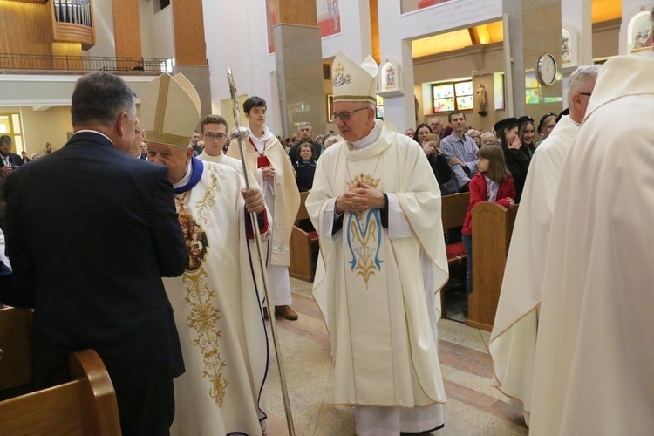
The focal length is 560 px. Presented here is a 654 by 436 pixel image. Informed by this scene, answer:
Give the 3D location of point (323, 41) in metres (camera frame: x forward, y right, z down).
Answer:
(18.11, -0.10, -5.66)

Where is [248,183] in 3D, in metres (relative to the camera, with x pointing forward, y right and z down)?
(2.61, -0.36, -0.16)

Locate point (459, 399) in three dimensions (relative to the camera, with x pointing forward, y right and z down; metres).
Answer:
(3.32, 0.78, 1.07)

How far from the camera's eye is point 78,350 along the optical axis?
5.69ft

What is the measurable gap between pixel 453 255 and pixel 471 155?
162 centimetres

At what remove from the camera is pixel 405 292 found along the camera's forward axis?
9.39ft

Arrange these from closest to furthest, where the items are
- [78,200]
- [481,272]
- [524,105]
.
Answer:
[78,200] → [481,272] → [524,105]

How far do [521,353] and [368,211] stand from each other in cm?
110

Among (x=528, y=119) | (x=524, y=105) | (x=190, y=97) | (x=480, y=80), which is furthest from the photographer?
(x=480, y=80)

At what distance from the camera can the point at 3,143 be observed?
9859 millimetres

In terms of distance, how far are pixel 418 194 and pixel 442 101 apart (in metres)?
17.9

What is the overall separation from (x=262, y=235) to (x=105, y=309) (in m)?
1.12

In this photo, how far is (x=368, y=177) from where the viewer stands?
3.01m

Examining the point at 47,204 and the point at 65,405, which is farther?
the point at 47,204

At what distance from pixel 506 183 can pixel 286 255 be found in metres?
1.92

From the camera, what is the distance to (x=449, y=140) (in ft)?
21.0

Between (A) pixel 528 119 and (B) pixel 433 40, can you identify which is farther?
(B) pixel 433 40

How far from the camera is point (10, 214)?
1.81m

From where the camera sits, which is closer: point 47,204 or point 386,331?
point 47,204

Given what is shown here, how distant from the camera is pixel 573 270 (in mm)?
1339

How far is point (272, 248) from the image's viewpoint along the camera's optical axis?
191 inches

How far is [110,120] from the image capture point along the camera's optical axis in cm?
185

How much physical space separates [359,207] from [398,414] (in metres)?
1.07
